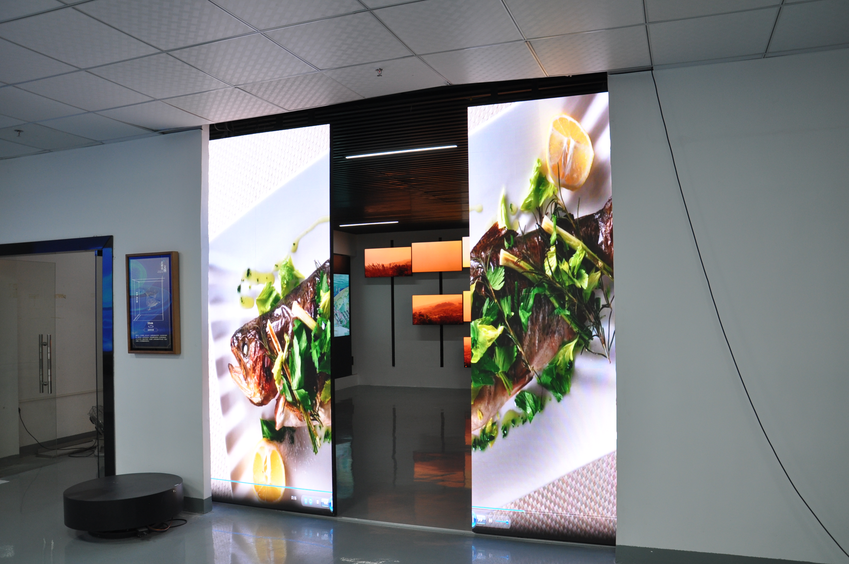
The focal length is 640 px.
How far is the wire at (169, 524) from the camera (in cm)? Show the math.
Endpoints: (148, 530), (186, 520)
True size ≈ 27.7 cm
Apparent size = √((186 - 148)² + (530 - 520)²) = 39 px
Depth = focal length · true size / apparent size = 640 · 27.7 / 39 = 454.6 cm
